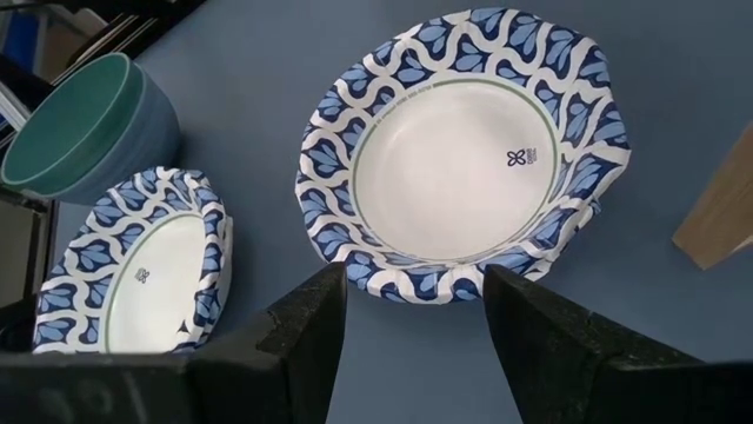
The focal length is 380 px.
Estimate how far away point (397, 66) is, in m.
0.267
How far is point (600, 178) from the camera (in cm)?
16.6
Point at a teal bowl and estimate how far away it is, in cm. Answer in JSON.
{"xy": [77, 124], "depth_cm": 39.0}
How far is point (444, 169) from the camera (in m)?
0.254
